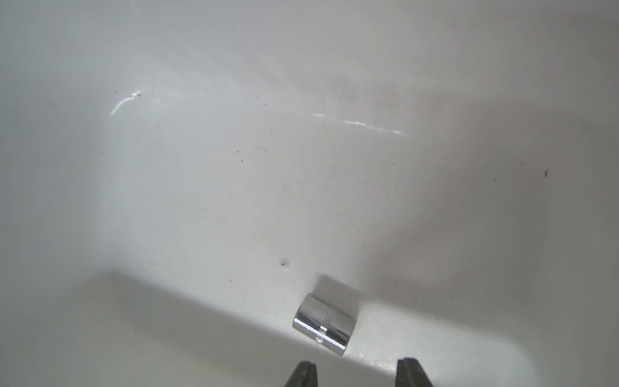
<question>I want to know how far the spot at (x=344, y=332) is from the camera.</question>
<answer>121 millimeters.</answer>
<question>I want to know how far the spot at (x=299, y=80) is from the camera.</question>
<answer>118 millimeters.</answer>
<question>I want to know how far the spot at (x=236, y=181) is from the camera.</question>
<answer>135 millimeters.</answer>
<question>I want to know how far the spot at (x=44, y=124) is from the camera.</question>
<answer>141 millimeters.</answer>
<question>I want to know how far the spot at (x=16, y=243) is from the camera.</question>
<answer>131 millimeters.</answer>
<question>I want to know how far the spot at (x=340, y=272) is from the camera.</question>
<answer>122 millimeters.</answer>
